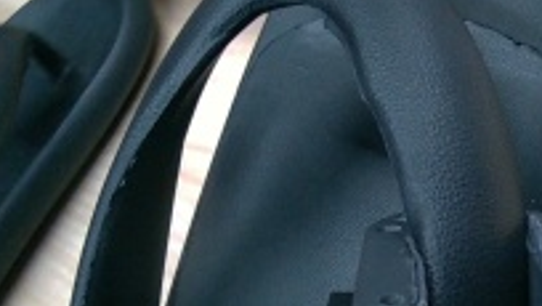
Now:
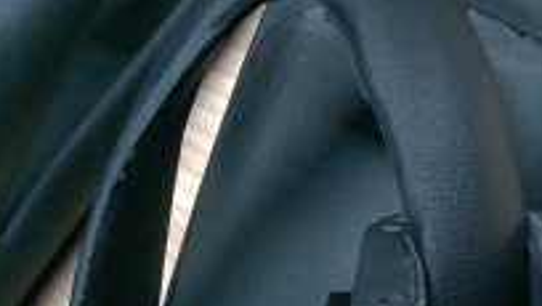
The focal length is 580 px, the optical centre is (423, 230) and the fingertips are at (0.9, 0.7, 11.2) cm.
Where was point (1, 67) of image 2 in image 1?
out of view
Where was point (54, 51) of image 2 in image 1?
out of view
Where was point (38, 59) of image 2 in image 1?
out of view
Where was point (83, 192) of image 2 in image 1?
[11, 249]
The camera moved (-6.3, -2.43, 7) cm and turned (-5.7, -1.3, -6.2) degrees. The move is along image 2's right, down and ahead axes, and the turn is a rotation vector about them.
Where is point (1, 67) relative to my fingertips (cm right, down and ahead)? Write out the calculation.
Match in image 1: out of view, so can't triangulate
Depth: about 14.7 cm
Right of the camera = (x - centre x) * depth / focal length = (1 - 423) * 14.7 / 580 = -10.7 cm
Down from the camera = (y - centre y) * depth / focal length = (67 - 230) * 14.7 / 580 = -4.1 cm
Offset = (right, down, depth) - fingertips = (-10.7, -4.1, 14.7) - (0.9, 0.7, 11.2) = (-11.6, -4.8, 3.5) cm
Would the fingertips close on that exact spot? no
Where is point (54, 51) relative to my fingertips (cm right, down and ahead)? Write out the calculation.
Match in image 1: out of view, so can't triangulate
Depth: about 15.4 cm
Right of the camera = (x - centre x) * depth / focal length = (54 - 423) * 15.4 / 580 = -9.8 cm
Down from the camera = (y - centre y) * depth / focal length = (51 - 230) * 15.4 / 580 = -4.8 cm
Offset = (right, down, depth) - fingertips = (-9.8, -4.8, 15.4) - (0.9, 0.7, 11.2) = (-10.7, -5.5, 4.2) cm
Would the fingertips close on that exact spot? no
